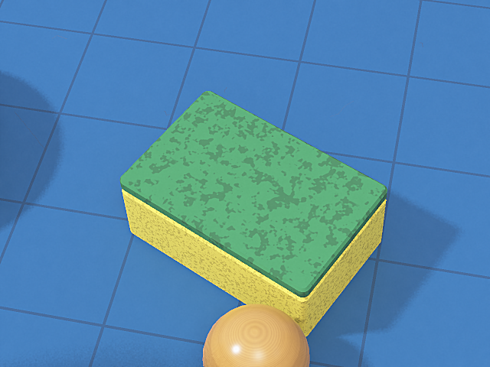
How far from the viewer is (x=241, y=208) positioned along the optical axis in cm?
42.2

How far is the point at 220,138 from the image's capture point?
1.452ft

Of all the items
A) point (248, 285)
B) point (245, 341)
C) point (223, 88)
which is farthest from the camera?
point (223, 88)

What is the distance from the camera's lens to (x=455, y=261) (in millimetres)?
449

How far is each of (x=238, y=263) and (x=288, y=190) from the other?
3.5 cm

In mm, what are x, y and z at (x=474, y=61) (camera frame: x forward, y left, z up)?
(514, -108, 58)

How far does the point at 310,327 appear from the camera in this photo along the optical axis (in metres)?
0.427

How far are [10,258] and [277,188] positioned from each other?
0.119 m

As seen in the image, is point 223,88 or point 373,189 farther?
point 223,88

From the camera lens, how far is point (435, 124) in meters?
0.492

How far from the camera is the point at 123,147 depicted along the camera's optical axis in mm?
491

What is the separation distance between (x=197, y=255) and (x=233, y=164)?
0.129 feet

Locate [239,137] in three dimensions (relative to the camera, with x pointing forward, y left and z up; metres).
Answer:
(0.443, 0.002, 0.019)

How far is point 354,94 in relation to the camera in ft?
1.655

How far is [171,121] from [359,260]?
0.381 ft

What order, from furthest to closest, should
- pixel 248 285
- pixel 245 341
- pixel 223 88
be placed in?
pixel 223 88 > pixel 248 285 > pixel 245 341

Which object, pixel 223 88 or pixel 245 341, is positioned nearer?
pixel 245 341

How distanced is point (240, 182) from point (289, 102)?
86 millimetres

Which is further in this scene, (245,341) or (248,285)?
(248,285)

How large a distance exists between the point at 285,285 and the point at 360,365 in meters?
0.048

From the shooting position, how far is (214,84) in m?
0.511

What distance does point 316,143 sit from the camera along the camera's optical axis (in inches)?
19.22

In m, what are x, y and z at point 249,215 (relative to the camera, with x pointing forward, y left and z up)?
(0.420, -0.002, -0.012)
